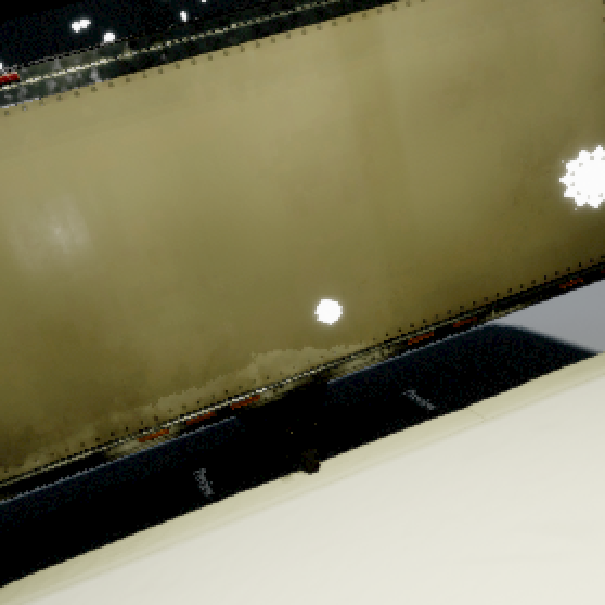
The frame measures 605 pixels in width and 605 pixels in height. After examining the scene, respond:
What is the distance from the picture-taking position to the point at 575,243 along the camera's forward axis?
21.0 ft

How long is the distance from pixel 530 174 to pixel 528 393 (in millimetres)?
2003

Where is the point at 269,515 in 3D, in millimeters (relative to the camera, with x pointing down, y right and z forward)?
(1800, -283, 5664)

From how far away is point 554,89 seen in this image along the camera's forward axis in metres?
6.05

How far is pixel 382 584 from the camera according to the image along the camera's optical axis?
14.8 feet

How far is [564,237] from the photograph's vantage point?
6358 millimetres

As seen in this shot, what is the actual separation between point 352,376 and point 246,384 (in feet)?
11.5

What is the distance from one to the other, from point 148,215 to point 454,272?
2605 millimetres

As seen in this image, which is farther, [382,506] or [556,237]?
[556,237]

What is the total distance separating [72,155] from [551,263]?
412 centimetres

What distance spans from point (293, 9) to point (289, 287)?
1973mm

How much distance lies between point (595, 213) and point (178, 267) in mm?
3706

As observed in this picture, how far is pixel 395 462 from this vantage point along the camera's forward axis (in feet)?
19.8

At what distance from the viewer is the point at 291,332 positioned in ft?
18.5

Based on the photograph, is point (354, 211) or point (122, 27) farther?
point (122, 27)

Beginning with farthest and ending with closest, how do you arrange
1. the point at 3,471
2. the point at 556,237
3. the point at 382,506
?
the point at 556,237 > the point at 382,506 > the point at 3,471

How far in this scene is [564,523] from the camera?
4768mm

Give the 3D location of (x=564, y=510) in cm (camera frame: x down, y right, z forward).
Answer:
(148, 183, 490)

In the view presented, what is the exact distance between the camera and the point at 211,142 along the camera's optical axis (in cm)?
516

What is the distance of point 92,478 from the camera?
7770mm

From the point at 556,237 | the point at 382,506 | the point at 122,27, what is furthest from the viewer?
the point at 122,27

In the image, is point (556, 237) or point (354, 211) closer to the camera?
point (354, 211)

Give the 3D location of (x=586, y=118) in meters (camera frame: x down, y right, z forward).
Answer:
(-1.49, 2.33, 6.21)
